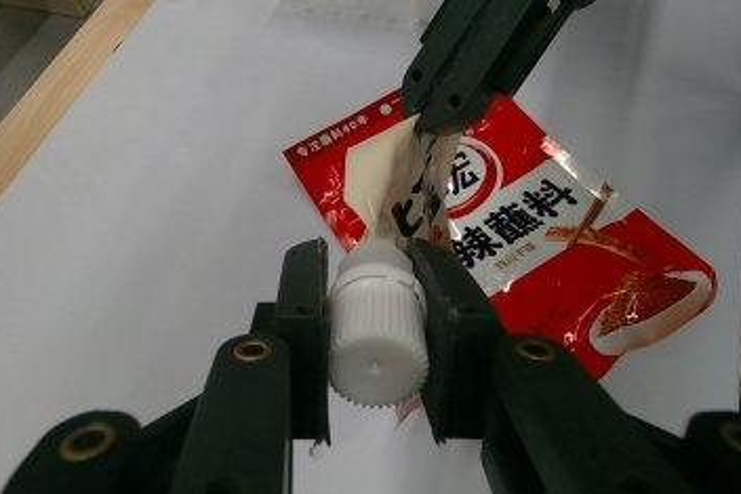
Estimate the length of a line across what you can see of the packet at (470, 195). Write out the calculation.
Physical span ≈ 23.8 cm
Edges: (332, 124), (697, 312)
Span in pixels = √((697 − 332)² + (312 − 124)²) = 411 px
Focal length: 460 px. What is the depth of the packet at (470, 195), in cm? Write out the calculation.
Distance = focal length × physical span ÷ span in pixels = 460 × 23.8 ÷ 411 = 26.6 cm
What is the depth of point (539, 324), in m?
0.237
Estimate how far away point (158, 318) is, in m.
0.293
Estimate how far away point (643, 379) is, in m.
0.233
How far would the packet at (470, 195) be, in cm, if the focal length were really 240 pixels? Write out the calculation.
Distance = focal length × physical span ÷ span in pixels = 240 × 23.8 ÷ 411 = 13.9 cm
